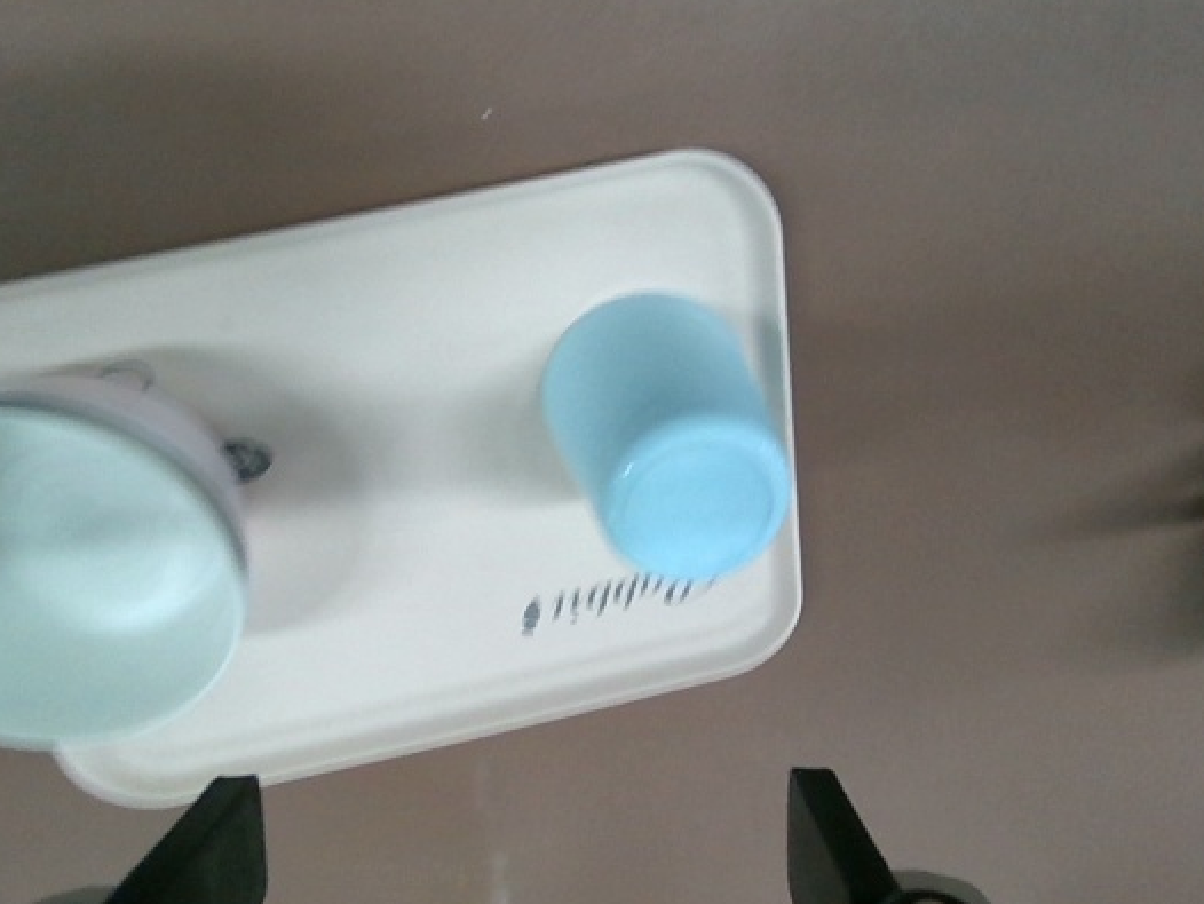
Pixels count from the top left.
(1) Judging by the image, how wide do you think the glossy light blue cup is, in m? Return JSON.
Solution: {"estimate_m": 0.061}
